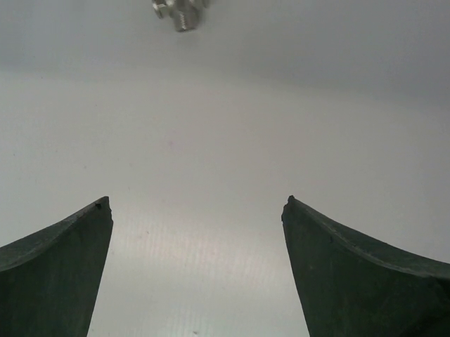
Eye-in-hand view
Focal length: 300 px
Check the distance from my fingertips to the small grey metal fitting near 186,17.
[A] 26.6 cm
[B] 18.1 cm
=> [B] 18.1 cm
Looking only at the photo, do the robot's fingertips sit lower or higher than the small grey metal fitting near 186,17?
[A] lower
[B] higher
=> [A] lower
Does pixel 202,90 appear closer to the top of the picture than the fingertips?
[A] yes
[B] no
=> [A] yes
